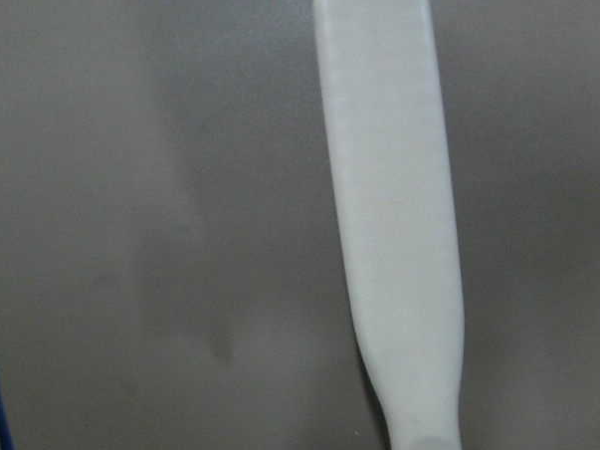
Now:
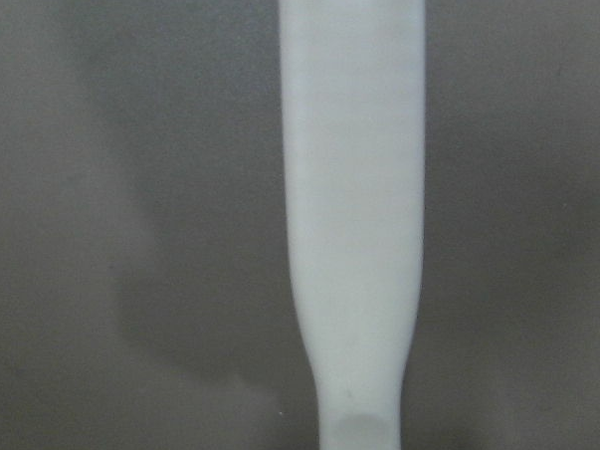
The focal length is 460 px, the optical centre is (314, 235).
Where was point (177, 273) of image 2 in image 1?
[267, 308]
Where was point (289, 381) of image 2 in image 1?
[363, 404]
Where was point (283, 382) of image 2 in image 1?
[358, 404]
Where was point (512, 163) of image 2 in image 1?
[564, 213]
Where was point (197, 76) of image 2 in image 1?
[286, 142]
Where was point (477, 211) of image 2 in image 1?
[531, 255]
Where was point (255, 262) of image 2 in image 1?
[334, 299]
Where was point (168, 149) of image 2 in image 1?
[261, 204]
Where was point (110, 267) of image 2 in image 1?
[211, 302]
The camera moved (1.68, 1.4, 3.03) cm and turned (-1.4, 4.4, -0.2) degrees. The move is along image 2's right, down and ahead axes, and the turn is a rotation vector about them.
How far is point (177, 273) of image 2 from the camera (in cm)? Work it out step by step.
In image 1: (267, 308)
Lens distortion: small
Corrected for the turn = (267, 308) rotated by (1.4, -4.4, 0.2) degrees = (231, 297)
Shift in x = 231 - 177 = 54 px
Pixels from centre = 231 - 314 = -83 px
Depth = (focal length * move right - pixels from centre * move ahead) / shift = (460 * 1.68 - (-83) * 3.03) / 54 = (772.8 - (-251.49)) / 54 = 1024.29 / 54 = 19.0 cm
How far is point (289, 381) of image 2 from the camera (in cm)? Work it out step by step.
In image 1: (363, 404)
Lens distortion: small
Corrected for the turn = (363, 404) rotated by (1.4, -4.4, 0.2) degrees = (327, 391)
Shift in x = 327 - 289 = 38 px
Pixels from centre = 327 - 314 = 13 px
Depth = (focal length * move right - pixels from centre * move ahead) / shift = (460 * 1.68 - 13 * 3.03) / 38 = (772.8 - 39.39) / 38 = 733.41 / 38 = 19.3 cm
